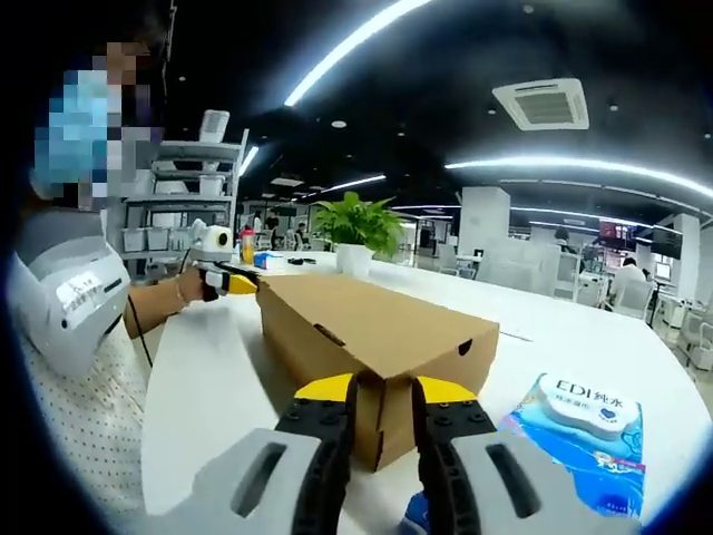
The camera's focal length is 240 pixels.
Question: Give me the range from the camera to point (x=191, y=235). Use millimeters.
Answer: 313 mm

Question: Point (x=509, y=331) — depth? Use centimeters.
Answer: 42.5 cm

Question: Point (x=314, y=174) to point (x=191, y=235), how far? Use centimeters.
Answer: 522.8 cm

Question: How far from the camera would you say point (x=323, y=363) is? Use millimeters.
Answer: 149 mm

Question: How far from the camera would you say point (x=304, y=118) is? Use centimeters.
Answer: 278.4 cm

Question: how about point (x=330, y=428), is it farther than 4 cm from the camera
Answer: yes

